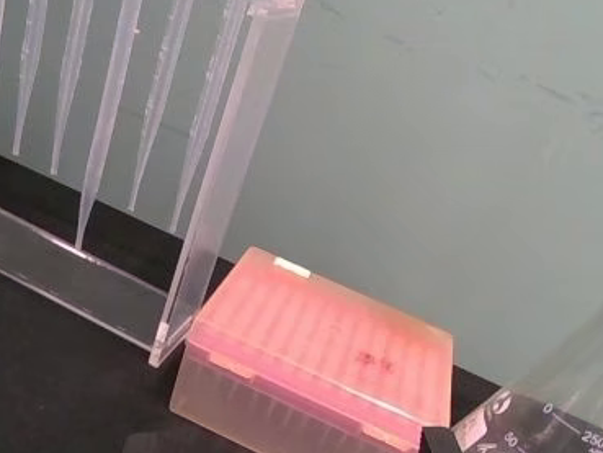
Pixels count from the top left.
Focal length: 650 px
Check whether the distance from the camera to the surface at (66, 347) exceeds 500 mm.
no

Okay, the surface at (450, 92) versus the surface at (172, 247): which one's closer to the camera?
the surface at (172, 247)

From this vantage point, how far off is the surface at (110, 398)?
291 mm

